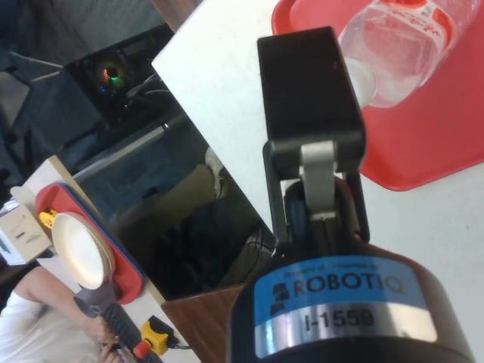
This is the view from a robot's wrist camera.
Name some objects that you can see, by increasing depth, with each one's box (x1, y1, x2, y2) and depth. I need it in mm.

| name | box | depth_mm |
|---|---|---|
| clear plastic bottle | [340, 0, 481, 107] | 300 |
| red tray | [272, 0, 484, 191] | 493 |
| red tray | [36, 184, 144, 304] | 1243 |
| white bowl | [52, 213, 115, 290] | 1272 |
| white box | [0, 205, 51, 265] | 1283 |
| yellow toy | [39, 209, 58, 229] | 1291 |
| black keyboard | [103, 304, 163, 363] | 1446 |

